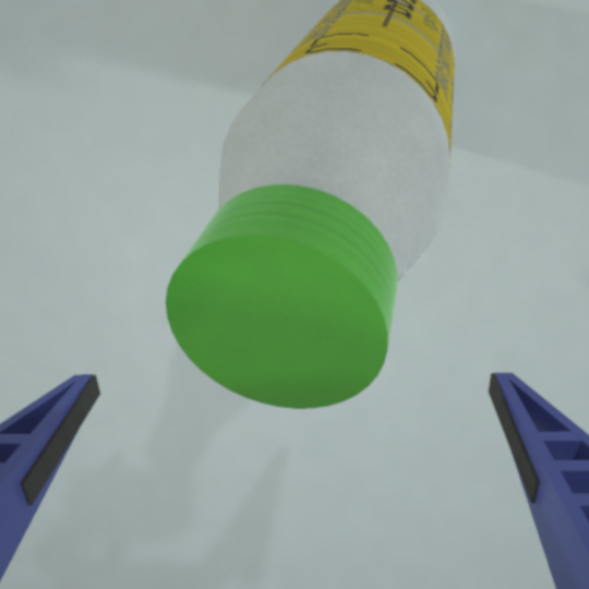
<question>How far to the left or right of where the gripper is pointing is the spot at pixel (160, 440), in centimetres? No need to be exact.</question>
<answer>left: 10</answer>
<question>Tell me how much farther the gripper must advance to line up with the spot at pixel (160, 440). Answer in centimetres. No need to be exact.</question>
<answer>16</answer>
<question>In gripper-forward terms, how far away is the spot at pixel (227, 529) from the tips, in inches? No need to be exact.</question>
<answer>7</answer>
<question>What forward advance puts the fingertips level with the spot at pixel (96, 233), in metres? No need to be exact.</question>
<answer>0.13</answer>
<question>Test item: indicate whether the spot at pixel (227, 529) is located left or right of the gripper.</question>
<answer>left</answer>
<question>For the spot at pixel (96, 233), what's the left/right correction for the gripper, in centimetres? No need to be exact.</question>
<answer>left: 10</answer>
